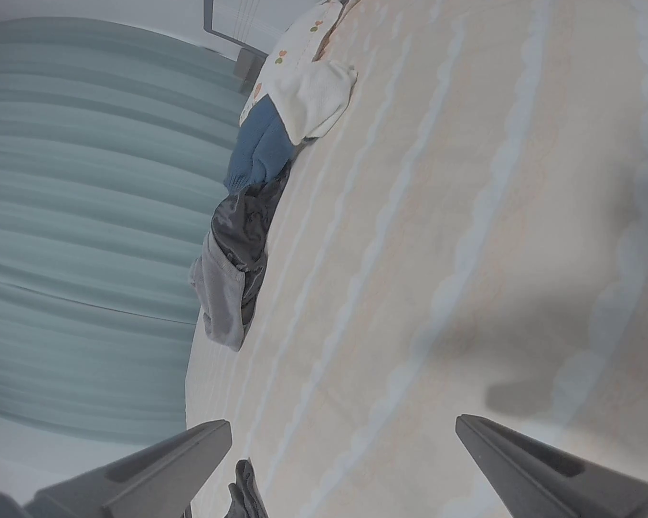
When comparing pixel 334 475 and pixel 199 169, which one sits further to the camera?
pixel 199 169

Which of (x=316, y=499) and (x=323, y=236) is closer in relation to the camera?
(x=316, y=499)

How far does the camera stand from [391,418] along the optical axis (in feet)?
0.411

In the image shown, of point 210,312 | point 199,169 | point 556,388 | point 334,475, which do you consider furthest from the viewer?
point 199,169

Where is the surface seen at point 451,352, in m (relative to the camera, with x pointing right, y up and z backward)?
(0.065, -0.046, -0.110)

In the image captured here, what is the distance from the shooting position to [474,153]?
0.431 feet

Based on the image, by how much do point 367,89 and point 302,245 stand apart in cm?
20.5

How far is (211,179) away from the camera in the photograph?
1394 mm

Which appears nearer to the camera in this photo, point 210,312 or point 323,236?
point 323,236

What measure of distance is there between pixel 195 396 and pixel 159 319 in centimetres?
89.4

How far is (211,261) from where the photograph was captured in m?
0.392

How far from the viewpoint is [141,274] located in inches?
54.65

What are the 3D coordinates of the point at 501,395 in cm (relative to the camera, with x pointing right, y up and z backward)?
(7.8, -5.7, -8.2)

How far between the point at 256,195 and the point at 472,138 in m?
0.364

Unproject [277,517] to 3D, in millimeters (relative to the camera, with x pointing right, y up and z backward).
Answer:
(-59, -290, -188)

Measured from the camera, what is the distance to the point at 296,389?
0.224 meters

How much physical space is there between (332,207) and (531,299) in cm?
20.5

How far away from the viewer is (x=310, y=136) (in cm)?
35.6

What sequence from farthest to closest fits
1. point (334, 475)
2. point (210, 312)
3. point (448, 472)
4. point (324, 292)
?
point (210, 312)
point (324, 292)
point (334, 475)
point (448, 472)

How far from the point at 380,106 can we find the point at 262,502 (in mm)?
490

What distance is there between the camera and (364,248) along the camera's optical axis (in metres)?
0.196

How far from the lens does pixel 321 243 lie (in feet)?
0.851

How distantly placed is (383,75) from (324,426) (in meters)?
0.362
